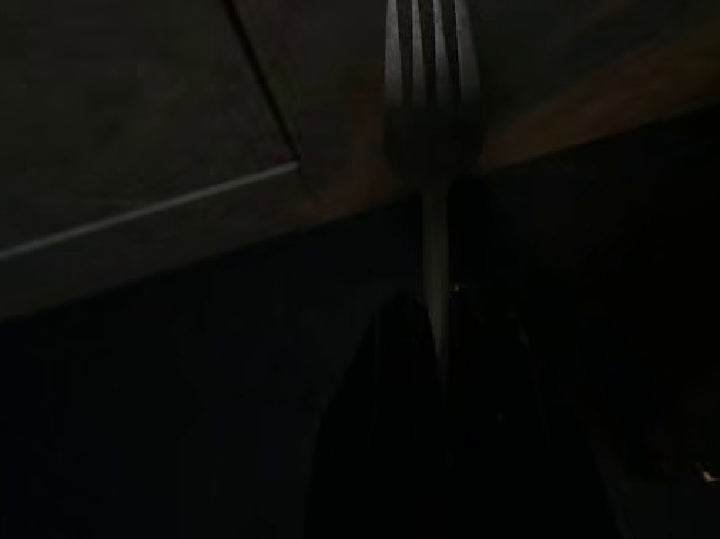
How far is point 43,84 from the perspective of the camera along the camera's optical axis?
0.207 metres

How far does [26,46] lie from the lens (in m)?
0.183

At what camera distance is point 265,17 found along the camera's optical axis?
0.202 meters

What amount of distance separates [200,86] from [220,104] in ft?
0.074

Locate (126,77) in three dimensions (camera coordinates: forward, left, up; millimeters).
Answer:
(218, 87, 71)

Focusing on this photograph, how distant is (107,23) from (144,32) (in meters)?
0.012

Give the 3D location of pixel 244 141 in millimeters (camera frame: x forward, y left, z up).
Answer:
(315, 62, 69)

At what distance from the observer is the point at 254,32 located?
210 millimetres

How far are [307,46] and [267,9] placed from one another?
3.6 centimetres

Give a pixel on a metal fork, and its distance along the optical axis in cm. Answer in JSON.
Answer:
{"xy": [431, 73], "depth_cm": 13.8}

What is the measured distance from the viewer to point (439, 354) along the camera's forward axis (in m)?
0.090

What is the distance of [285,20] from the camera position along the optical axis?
207 millimetres

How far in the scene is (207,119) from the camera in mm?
274

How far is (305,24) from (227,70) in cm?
4.0

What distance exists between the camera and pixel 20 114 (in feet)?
0.729
